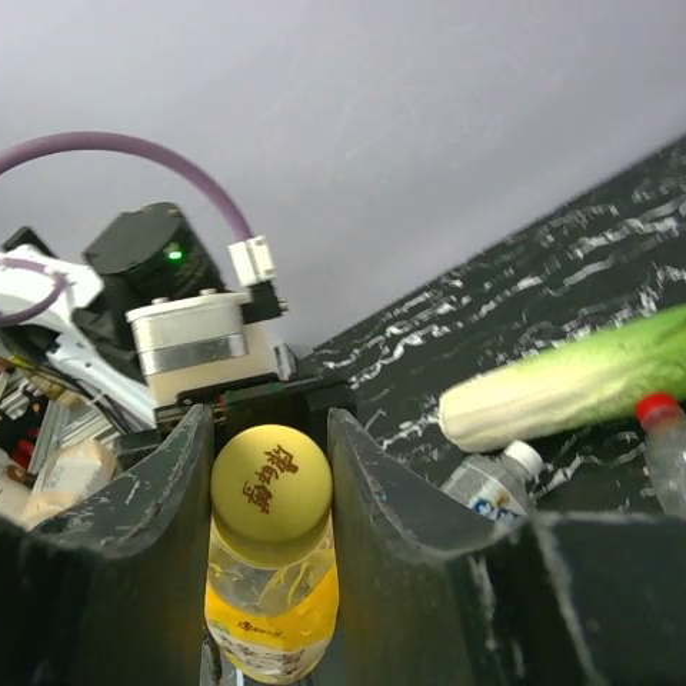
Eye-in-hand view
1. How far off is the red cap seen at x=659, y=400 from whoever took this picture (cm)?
approximately 46.6 cm
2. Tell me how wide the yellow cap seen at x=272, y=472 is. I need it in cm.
approximately 2.6 cm
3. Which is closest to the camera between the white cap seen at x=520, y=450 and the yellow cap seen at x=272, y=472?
the yellow cap
